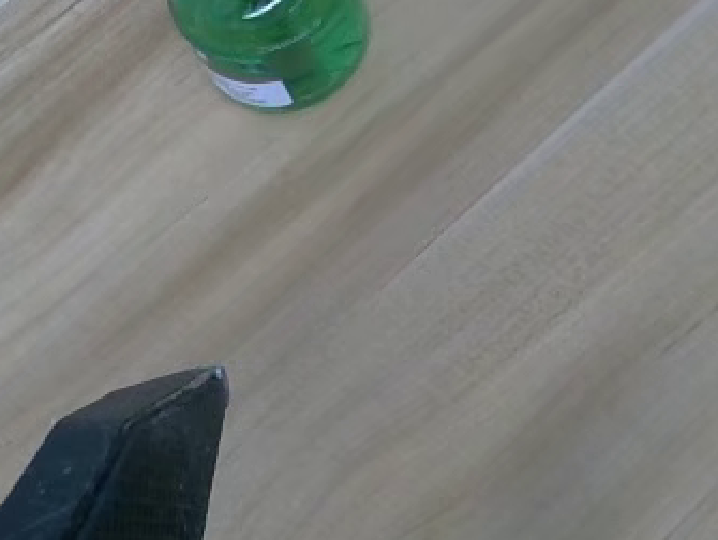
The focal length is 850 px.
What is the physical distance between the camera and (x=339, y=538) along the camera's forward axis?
203 millimetres

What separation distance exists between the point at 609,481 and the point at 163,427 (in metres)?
0.14

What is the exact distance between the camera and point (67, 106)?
25.3 cm

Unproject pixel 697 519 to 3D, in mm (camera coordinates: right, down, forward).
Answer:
(79, 58, 188)

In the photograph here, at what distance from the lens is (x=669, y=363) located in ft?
0.66

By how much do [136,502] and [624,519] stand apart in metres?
0.15

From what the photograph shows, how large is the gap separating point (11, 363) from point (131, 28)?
0.331ft

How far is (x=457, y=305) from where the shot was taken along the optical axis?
21.3cm

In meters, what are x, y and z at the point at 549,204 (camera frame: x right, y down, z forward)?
(0.049, -0.017, 0.216)

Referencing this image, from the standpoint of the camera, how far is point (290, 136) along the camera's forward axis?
23.7 cm

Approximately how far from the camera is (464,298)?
213 millimetres

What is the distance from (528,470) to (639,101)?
0.10 m

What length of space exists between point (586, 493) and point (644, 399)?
2.7cm

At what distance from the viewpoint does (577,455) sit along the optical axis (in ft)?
0.65

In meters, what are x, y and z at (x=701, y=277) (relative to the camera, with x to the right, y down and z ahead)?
(0.085, 0.002, 0.204)

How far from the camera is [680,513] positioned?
0.621 ft

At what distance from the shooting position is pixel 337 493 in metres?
0.21

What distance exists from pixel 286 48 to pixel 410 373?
0.09 meters
